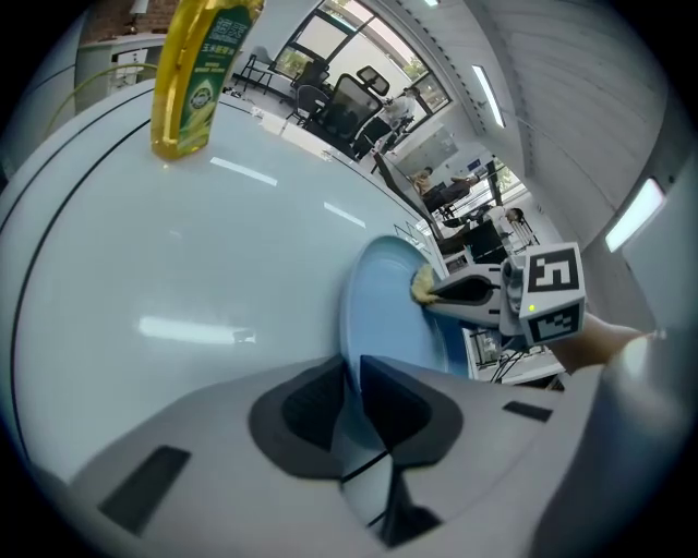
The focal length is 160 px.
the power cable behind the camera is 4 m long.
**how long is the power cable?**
4 m

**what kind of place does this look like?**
it looks like an office or workshop space with big windows and desk chairs.

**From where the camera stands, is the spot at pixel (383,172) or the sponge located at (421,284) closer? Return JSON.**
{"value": "sponge located at (421,284)"}

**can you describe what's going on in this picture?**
a gripper in the foreground is at the edge of a blue plate, while a second gripper with black and white markers holds a yellowish lump against it. a bottle stands on the shiny pale table to the left. behind that is a room with chairs, a few people and large windows.

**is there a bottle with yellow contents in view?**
yes, there's one standing near the top left.

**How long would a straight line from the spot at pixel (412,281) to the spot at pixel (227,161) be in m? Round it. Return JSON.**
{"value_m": 0.27}

